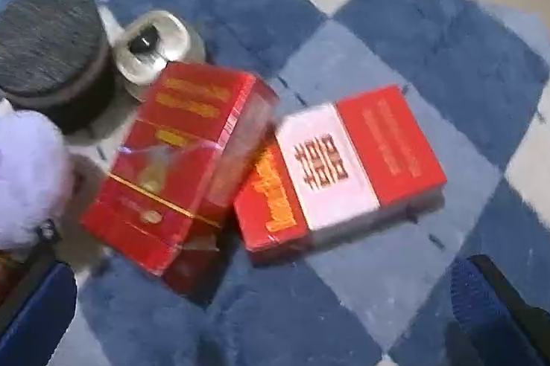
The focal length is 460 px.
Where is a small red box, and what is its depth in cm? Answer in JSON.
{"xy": [163, 204], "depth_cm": 18.5}
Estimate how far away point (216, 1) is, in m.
0.296
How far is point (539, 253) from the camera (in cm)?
19.3
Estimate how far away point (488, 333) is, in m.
0.085
